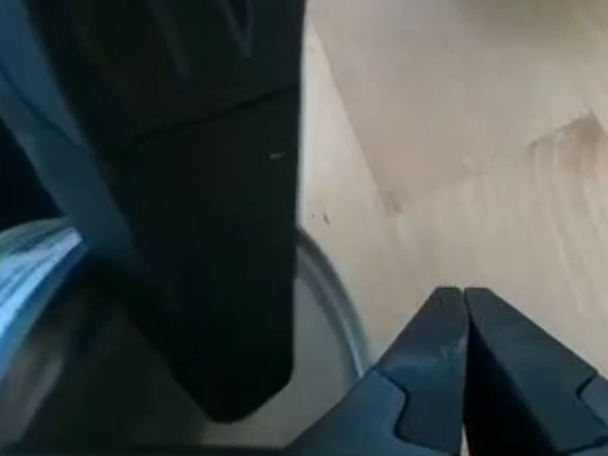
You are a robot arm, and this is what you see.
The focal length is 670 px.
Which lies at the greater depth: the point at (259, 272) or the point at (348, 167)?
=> The point at (348, 167)
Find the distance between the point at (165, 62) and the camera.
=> 2.4in
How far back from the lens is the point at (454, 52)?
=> 5.5in
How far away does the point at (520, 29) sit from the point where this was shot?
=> 5.2in
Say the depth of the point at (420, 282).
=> 5.1in
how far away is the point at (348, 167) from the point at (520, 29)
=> 1.8in
